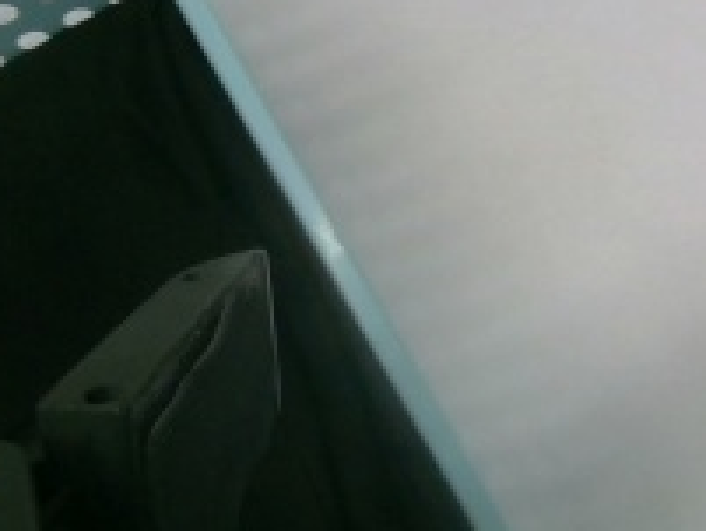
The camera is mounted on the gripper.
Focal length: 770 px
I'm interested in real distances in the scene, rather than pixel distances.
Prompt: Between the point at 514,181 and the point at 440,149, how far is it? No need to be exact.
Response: 26 millimeters

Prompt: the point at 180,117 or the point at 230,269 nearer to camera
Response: the point at 230,269

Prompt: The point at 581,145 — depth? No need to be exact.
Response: 243 millimeters

